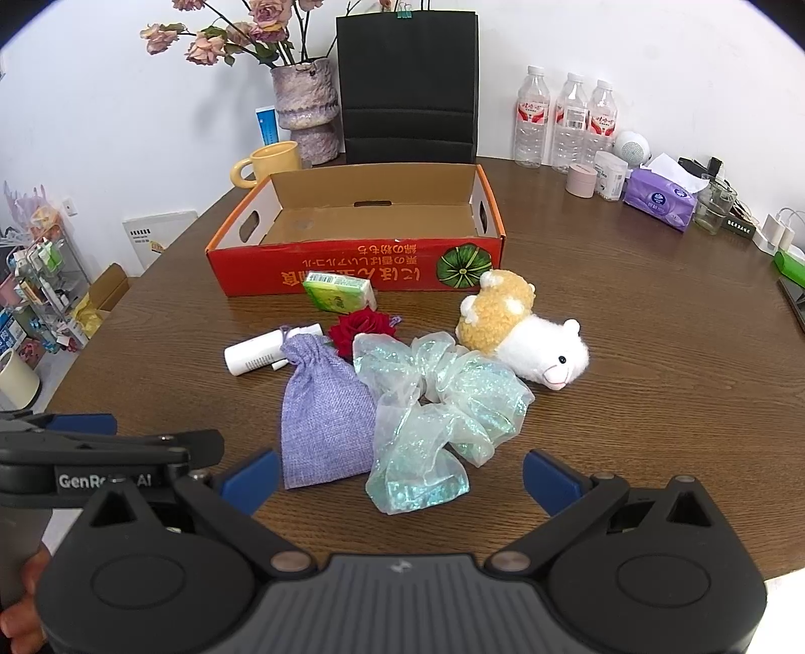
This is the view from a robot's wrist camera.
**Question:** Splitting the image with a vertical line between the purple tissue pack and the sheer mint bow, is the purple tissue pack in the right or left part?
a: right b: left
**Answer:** a

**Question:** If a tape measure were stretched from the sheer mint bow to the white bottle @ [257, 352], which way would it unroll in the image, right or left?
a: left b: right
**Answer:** a

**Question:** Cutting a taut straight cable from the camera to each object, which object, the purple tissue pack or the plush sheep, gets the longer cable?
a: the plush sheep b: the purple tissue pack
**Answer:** b

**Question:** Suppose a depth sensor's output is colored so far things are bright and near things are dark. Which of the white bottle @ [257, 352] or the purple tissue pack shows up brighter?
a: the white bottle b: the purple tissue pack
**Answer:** b

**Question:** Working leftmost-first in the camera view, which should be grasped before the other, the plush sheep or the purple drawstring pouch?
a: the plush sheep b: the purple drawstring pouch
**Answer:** b

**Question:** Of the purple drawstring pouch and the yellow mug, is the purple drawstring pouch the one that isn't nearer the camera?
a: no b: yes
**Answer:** a

